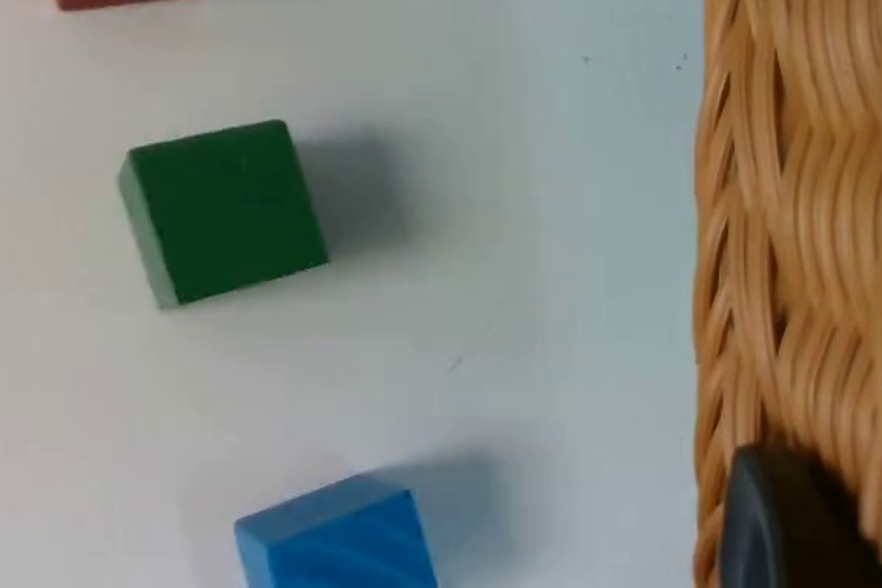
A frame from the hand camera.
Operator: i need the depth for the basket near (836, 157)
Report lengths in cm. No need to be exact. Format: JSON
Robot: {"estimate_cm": 10}
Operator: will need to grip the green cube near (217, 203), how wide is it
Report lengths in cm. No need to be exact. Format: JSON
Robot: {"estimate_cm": 6}
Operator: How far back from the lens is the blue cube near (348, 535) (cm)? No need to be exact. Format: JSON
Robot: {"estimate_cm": 29}
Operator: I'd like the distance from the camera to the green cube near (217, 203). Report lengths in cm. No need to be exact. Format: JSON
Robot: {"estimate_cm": 29}
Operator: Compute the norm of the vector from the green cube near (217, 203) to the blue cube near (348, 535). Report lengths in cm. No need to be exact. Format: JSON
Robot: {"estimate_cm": 11}
